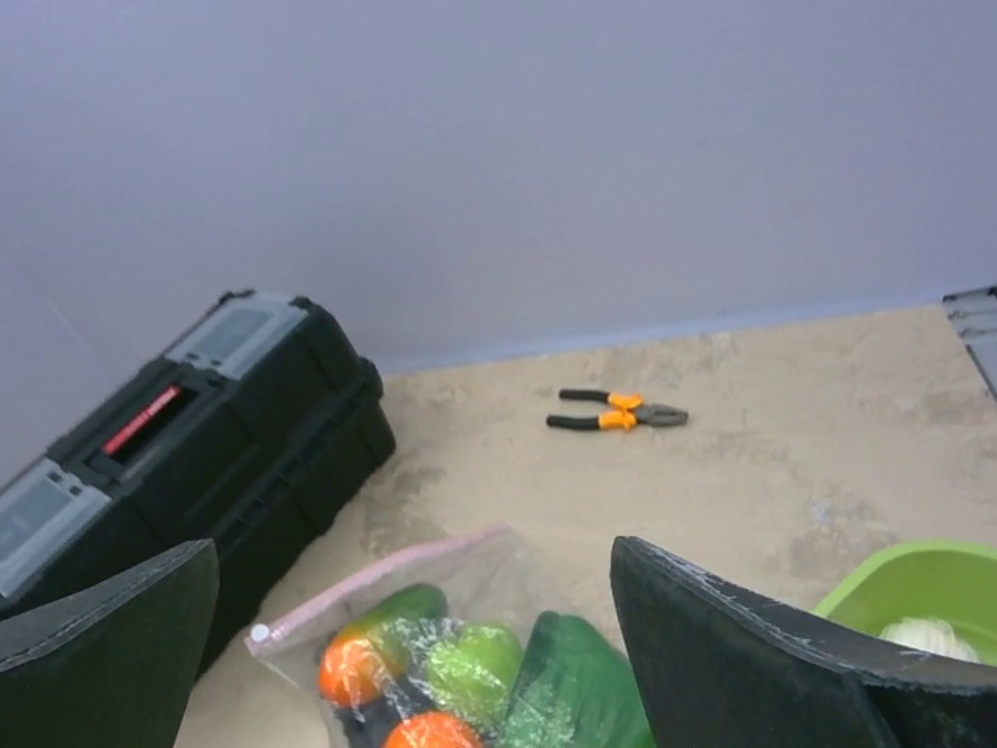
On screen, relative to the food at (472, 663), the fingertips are higher.
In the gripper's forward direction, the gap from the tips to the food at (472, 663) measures 5.3in.
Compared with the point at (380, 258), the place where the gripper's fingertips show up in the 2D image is lower.
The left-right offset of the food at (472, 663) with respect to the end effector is 1.7in right.
